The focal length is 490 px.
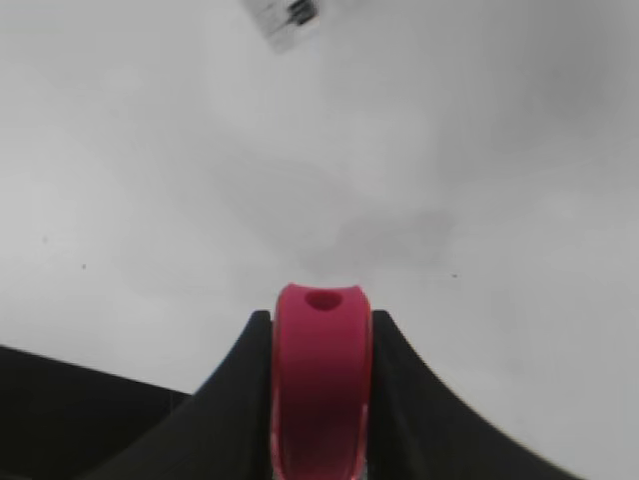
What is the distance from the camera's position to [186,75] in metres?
0.126

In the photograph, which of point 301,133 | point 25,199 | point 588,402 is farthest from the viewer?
point 588,402

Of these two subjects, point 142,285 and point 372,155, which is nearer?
point 372,155

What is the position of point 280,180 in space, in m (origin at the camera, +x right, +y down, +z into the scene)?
(-0.012, -0.012, 0.142)

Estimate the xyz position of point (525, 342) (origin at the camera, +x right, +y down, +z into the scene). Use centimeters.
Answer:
(7.1, 4.2, 17.1)

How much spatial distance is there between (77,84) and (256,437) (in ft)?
0.349

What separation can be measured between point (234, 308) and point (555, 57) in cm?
12.7

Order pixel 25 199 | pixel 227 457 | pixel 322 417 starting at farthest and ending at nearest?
1. pixel 25 199
2. pixel 322 417
3. pixel 227 457

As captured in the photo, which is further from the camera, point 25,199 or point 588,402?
point 588,402

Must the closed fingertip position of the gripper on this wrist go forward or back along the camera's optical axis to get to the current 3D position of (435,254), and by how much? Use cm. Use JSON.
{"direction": "forward", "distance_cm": 3.1}

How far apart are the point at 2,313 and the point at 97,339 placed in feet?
0.122

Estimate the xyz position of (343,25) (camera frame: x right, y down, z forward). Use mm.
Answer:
(5, -45, 114)

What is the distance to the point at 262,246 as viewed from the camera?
6.22 inches

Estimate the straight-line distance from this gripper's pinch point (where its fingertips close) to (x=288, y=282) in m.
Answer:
0.046

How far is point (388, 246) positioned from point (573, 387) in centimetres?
9.4

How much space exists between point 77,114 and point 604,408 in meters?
0.208

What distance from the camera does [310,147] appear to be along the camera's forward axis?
0.135m

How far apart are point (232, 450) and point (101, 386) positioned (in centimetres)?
19.8

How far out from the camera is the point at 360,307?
0.340 ft

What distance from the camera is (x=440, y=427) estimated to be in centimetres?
7.1

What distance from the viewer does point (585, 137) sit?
12.5 centimetres

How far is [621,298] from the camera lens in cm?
15.5

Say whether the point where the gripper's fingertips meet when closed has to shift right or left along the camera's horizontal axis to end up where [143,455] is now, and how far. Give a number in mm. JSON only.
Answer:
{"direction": "left", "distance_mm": 22}

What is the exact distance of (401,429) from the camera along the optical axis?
7.1 centimetres

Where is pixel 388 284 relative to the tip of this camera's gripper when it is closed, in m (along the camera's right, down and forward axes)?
(0.024, -0.005, 0.041)

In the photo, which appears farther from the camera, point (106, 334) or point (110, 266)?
point (106, 334)

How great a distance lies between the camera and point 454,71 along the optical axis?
0.118 metres
